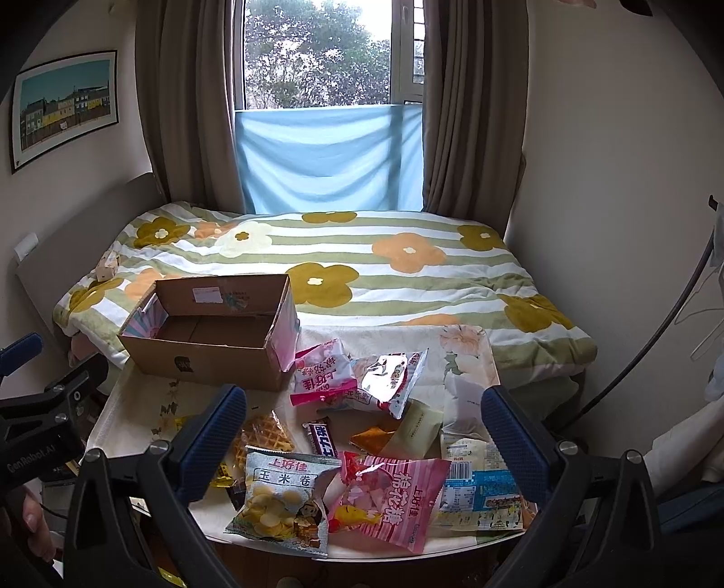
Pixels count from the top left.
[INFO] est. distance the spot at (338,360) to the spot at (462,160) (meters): 1.33
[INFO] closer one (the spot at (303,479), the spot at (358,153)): spot at (303,479)
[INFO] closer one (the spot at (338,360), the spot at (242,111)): spot at (338,360)
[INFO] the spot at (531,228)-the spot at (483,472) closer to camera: spot at (483,472)
